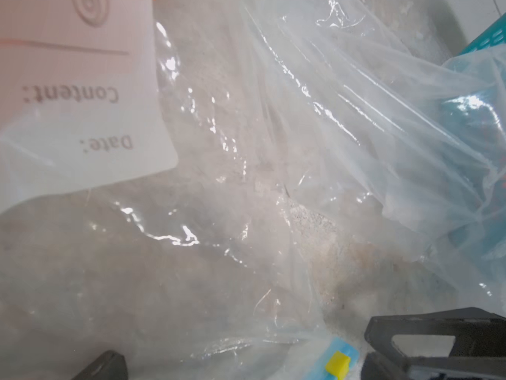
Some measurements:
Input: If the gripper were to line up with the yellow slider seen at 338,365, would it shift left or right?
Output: right
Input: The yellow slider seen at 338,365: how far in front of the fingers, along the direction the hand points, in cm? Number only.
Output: 2.5
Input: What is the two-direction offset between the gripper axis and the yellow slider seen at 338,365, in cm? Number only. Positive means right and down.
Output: 5.0, 4.3
